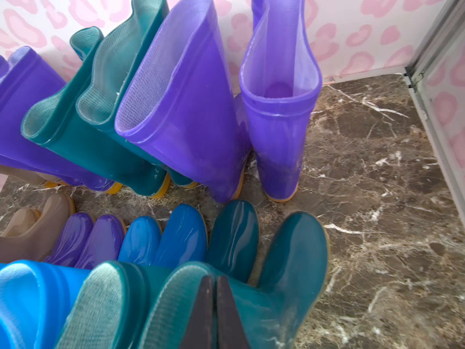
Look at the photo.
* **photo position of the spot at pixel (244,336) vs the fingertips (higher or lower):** lower
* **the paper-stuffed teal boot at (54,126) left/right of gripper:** left
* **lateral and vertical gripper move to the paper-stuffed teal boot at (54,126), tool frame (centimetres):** 17.1 left and 3.8 up
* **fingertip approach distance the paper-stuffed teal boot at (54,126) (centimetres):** 14.5
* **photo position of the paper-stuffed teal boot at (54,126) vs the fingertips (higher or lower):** higher
